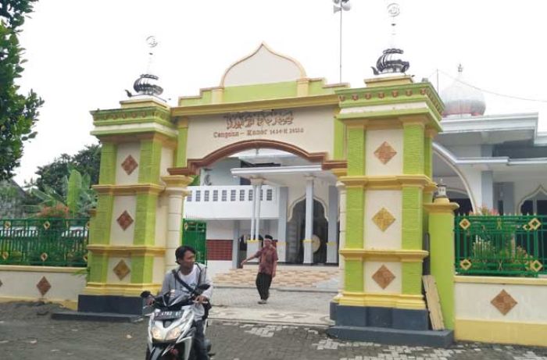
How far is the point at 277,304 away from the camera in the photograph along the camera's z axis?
11914mm

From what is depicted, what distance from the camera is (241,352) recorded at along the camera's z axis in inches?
268

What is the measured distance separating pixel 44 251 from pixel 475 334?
7626 millimetres

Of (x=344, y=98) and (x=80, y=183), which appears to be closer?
(x=344, y=98)

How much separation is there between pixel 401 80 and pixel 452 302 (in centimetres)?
324

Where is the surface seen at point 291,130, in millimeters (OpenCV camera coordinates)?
(282, -803, 8961)

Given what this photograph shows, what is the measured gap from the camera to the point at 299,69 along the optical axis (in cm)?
901

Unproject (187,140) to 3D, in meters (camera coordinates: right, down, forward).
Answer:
(-1.48, -0.68, 9.67)

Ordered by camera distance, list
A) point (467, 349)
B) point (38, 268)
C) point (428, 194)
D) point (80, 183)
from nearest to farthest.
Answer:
1. point (467, 349)
2. point (428, 194)
3. point (38, 268)
4. point (80, 183)

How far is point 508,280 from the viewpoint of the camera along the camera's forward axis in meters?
7.59

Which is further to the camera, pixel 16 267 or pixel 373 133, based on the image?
pixel 16 267

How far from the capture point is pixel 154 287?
936 centimetres

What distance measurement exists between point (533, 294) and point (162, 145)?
6.20 meters

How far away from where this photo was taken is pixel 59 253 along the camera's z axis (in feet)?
34.1

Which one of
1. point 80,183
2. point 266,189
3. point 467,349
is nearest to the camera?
point 467,349

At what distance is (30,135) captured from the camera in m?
6.27

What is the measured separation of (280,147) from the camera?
905 cm

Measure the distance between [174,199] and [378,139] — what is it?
3.74 metres

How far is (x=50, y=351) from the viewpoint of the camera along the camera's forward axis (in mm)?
6766

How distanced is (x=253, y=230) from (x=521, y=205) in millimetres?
9692

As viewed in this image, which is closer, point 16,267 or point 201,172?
point 16,267

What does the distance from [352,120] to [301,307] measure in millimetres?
4928

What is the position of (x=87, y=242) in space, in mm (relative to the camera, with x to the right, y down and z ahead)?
(-3412, 1145, 10219)
